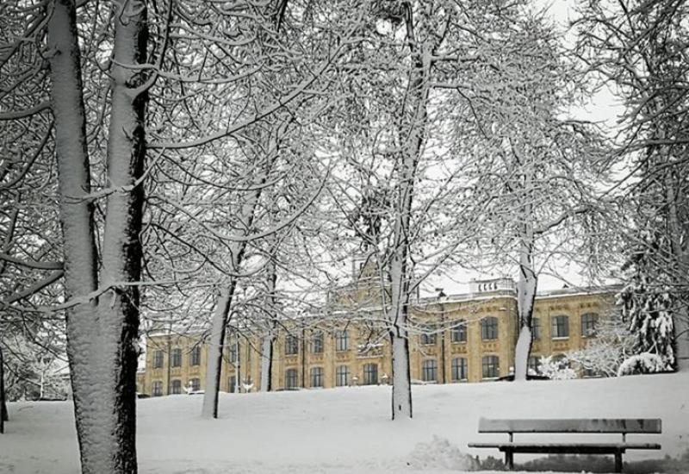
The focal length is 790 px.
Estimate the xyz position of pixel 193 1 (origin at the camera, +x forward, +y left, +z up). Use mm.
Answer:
(7559, 1443, 2249)

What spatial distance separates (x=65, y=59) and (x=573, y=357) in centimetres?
5051

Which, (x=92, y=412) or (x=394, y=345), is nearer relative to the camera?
(x=92, y=412)

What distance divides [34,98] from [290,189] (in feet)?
23.7

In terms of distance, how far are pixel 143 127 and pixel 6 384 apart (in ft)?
103

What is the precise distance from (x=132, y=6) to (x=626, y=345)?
43480mm

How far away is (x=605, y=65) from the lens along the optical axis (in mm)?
15664

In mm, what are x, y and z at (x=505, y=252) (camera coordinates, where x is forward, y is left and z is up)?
(18203, -3714, -347)

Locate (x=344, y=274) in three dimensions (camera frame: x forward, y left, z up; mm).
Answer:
(16359, 9, -774)

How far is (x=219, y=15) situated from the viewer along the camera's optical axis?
24.2ft

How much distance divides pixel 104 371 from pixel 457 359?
55.3 meters

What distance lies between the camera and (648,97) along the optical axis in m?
8.91

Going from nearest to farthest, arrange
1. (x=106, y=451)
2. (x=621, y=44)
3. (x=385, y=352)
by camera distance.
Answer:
(x=106, y=451)
(x=621, y=44)
(x=385, y=352)

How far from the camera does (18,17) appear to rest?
7770mm

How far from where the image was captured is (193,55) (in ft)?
34.5

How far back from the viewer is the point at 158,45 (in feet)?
24.9

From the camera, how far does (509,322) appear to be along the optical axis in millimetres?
59094

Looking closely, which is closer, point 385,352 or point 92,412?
point 92,412

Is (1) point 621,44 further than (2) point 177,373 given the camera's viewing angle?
No

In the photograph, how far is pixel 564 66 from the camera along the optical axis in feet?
62.5

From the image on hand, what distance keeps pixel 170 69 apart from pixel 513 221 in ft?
32.5

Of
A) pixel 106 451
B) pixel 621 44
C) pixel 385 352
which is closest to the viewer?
pixel 106 451

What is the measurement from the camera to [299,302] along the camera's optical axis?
16984mm
